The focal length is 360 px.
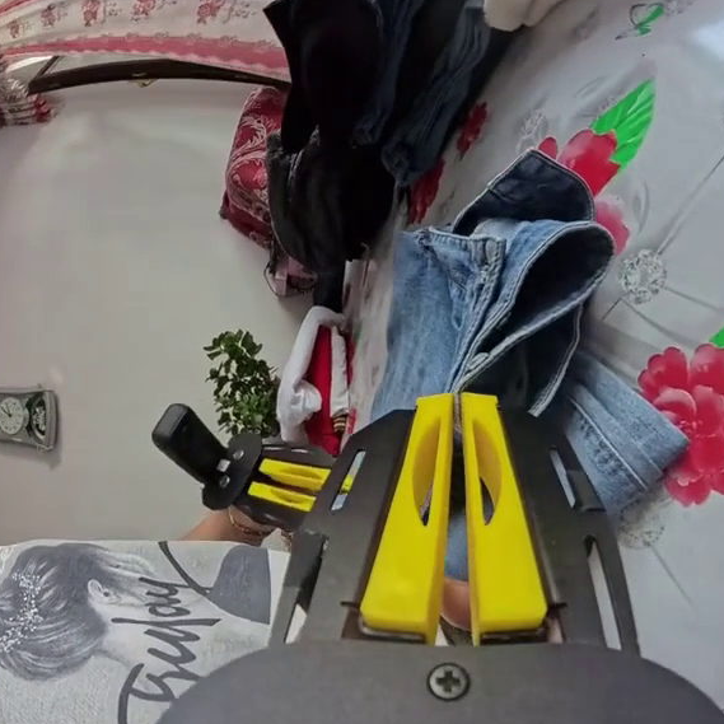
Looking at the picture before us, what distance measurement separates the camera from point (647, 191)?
0.153 meters

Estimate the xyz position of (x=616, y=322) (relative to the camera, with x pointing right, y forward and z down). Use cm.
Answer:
(14.3, 17.1, -2.7)

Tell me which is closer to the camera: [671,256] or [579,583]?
[579,583]

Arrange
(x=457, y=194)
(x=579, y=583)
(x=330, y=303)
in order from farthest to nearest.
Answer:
(x=330, y=303) > (x=457, y=194) > (x=579, y=583)

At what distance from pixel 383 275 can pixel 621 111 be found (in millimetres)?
580

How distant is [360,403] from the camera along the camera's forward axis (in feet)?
2.548

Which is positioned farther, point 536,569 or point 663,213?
point 663,213

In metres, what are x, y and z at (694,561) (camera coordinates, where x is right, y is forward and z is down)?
(0.145, 0.097, 0.087)

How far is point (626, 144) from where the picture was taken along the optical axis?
169 mm

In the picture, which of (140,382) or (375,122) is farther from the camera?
(140,382)

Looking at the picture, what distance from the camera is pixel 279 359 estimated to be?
165.1cm

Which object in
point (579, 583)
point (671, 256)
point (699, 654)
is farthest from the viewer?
point (671, 256)

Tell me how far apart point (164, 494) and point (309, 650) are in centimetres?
171.8

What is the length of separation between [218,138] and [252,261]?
2.597 feet

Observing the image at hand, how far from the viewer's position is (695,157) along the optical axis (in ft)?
0.394

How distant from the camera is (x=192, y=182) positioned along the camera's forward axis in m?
1.685

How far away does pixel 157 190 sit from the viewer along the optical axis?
1.634 meters

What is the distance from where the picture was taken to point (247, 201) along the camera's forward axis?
56.78 inches

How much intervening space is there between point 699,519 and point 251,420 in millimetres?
1147

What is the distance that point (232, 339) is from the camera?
3.863ft

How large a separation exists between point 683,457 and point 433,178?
0.532 metres

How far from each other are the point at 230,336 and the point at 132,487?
2.916ft

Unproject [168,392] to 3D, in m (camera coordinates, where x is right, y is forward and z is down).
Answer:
(-0.869, 1.519, 0.114)
